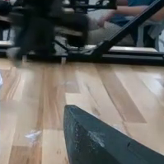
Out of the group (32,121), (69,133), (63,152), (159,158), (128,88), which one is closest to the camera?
(159,158)

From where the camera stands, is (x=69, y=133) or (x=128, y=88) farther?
(x=128, y=88)

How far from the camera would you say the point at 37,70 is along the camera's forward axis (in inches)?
27.03

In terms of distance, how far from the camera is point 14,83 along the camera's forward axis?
23.27 inches

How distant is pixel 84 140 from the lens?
0.09 m

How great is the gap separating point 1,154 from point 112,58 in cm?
51.1

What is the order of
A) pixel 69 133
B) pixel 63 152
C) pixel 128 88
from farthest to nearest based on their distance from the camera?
1. pixel 128 88
2. pixel 63 152
3. pixel 69 133

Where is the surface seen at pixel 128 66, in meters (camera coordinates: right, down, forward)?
(0.123, -0.044, 0.793)

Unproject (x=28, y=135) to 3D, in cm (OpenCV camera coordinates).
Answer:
(-8.4, 8.4, 41.5)

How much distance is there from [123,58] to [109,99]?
0.863 ft

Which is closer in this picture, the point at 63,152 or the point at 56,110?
the point at 63,152

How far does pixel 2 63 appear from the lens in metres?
0.70

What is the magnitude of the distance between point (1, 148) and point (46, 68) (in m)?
0.35

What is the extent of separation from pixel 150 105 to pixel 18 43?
294mm

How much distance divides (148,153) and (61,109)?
1.437 ft

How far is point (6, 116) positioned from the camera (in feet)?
1.50

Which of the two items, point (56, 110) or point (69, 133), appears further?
point (56, 110)

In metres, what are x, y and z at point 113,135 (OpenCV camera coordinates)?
(0.008, 0.015, 0.082)

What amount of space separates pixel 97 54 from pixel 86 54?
1.34 inches

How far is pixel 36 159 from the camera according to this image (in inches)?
14.43

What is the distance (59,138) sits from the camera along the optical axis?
16.63 inches

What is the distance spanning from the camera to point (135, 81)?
69.1 centimetres

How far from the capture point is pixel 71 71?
70.2cm
